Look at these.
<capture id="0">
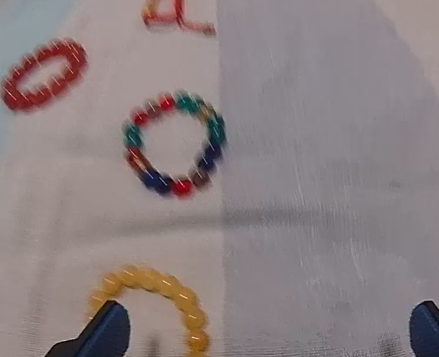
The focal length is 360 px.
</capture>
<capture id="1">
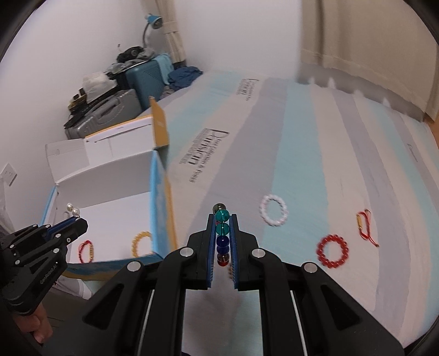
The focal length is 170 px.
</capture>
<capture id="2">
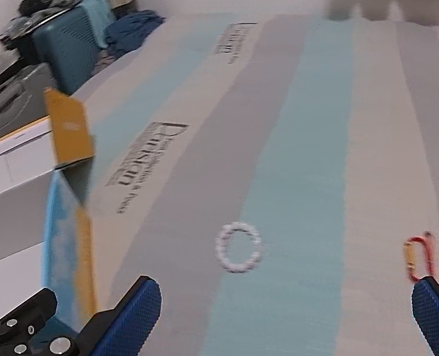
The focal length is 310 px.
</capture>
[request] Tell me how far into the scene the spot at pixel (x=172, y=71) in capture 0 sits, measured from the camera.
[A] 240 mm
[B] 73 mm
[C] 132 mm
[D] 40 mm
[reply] [A] 240 mm
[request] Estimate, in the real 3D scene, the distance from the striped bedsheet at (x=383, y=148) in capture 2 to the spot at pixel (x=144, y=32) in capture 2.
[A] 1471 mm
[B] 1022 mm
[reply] [B] 1022 mm
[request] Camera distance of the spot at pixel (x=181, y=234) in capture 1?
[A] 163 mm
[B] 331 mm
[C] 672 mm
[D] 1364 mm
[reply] [B] 331 mm
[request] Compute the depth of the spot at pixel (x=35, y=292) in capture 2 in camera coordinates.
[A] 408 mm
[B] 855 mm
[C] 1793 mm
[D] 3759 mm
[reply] [A] 408 mm
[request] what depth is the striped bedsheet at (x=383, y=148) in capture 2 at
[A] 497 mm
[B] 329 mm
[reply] [A] 497 mm
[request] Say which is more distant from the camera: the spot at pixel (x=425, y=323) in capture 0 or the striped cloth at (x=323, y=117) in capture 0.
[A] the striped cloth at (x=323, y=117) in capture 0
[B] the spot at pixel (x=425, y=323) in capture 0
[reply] [A] the striped cloth at (x=323, y=117) in capture 0
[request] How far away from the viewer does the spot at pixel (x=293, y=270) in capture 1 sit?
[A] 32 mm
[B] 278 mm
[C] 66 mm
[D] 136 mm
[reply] [C] 66 mm
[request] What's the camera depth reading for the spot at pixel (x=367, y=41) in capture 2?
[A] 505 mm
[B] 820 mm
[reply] [B] 820 mm
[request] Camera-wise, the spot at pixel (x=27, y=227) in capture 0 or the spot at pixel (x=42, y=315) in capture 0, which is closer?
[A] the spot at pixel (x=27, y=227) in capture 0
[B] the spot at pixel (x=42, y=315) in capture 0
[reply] [B] the spot at pixel (x=42, y=315) in capture 0
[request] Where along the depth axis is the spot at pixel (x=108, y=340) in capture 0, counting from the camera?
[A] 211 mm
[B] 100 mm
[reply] [B] 100 mm
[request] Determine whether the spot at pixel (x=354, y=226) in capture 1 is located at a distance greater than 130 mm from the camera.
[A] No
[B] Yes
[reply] [B] Yes
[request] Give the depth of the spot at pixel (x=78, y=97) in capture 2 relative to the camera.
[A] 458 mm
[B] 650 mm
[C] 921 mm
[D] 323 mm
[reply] [C] 921 mm
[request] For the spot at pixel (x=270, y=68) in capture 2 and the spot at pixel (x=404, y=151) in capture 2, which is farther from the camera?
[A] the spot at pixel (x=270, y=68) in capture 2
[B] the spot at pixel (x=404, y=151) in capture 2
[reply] [A] the spot at pixel (x=270, y=68) in capture 2
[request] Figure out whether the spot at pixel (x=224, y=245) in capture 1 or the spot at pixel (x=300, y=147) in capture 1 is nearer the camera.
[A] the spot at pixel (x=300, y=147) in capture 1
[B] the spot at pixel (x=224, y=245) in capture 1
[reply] [B] the spot at pixel (x=224, y=245) in capture 1
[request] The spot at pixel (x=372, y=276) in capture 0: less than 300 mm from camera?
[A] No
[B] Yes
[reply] [B] Yes
